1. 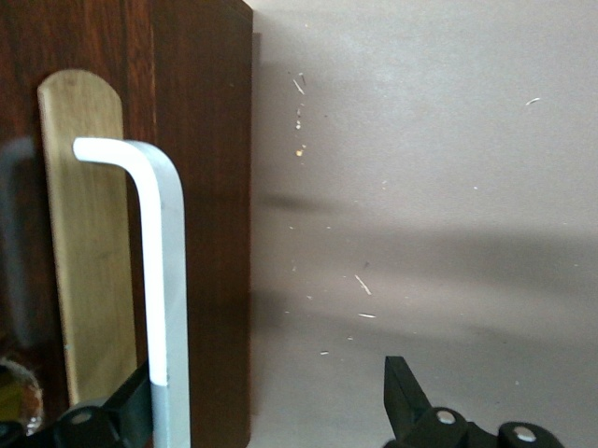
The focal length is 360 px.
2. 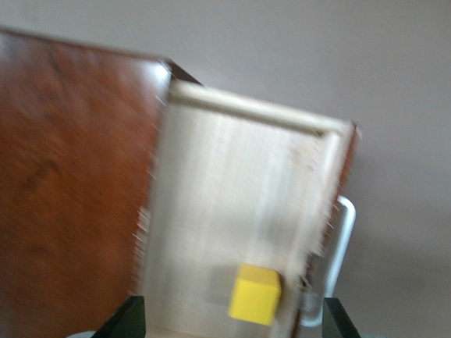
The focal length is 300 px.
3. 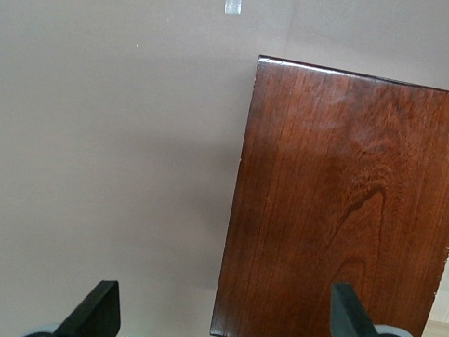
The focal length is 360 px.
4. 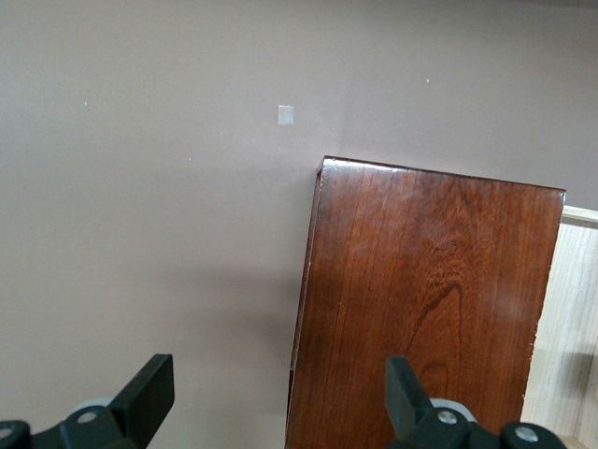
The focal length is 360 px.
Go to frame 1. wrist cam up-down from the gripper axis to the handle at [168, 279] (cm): up 4.9
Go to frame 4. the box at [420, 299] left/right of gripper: right
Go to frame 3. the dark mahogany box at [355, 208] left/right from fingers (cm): right 13.1
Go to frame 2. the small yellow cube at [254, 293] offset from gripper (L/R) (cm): right 1.3
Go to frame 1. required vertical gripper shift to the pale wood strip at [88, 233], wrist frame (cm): up 6.3
